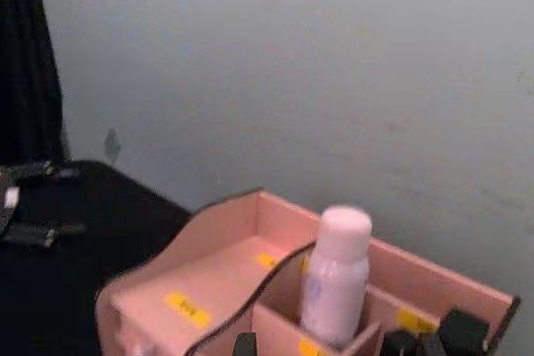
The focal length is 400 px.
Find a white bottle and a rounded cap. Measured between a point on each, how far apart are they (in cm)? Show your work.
White bottle: pixel (337, 267), depth ≈ 26.6 cm
Rounded cap: pixel (345, 226), depth ≈ 25.7 cm
Gap across the image ≈ 2.7 cm
Depth gap = 26.6 − 25.7 = 0.9 cm
Distance = √(gap across the image² + depth gap²) = √(2.7² + 0.9²) = 2.8 cm
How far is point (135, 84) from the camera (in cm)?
69.1
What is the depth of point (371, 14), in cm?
39.1
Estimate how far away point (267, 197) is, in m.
0.43
